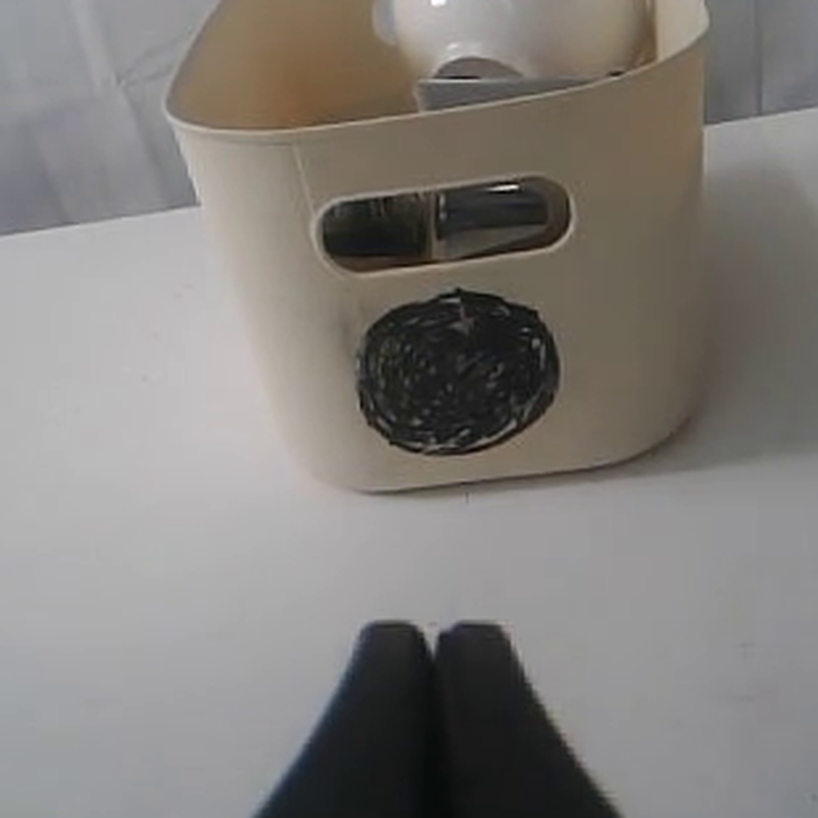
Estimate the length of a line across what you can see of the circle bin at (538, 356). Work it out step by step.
Physical span ≈ 15.4 cm
Edge pixels: (216, 240), (700, 167)
Span in pixels = √((700 − 216)² + (240 − 167)²) = 489 px
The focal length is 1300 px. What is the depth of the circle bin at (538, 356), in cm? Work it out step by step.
Distance = focal length × physical span ÷ span in pixels = 1300 × 15.4 ÷ 489 = 40.9 cm
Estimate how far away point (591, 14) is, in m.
0.51
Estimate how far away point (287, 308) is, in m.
0.42
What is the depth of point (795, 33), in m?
0.75
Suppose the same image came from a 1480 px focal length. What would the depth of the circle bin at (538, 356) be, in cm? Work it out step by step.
Distance = focal length × physical span ÷ span in pixels = 1480 × 15.4 ÷ 489 = 46.6 cm
